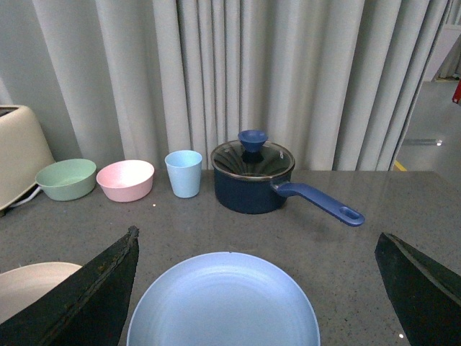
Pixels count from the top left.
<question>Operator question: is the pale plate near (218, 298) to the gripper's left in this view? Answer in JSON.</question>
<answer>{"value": true}</answer>
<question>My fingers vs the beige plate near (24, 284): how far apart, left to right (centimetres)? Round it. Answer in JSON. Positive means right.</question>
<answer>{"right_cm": -30}</answer>
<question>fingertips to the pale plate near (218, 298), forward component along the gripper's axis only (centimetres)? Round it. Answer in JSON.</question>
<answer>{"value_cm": 18}</answer>
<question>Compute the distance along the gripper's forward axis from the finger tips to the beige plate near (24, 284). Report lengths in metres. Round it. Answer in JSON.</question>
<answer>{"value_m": 0.19}</answer>
